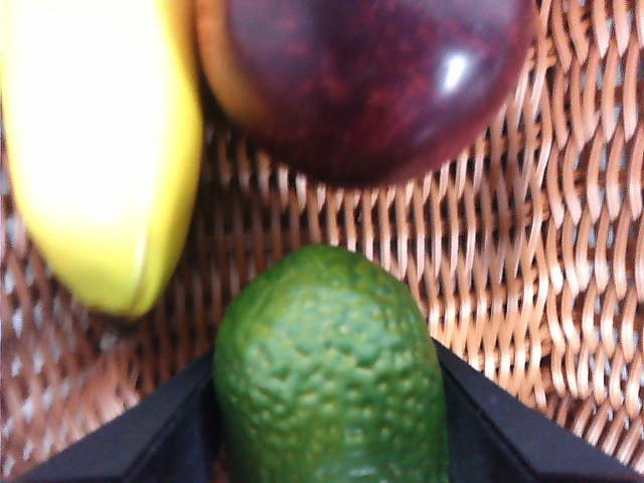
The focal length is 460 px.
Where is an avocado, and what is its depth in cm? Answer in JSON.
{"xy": [331, 373], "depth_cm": 8.2}
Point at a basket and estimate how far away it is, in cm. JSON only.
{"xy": [523, 253], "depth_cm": 14.1}
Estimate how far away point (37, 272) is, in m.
0.12
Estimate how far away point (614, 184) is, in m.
0.13
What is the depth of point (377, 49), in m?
0.07
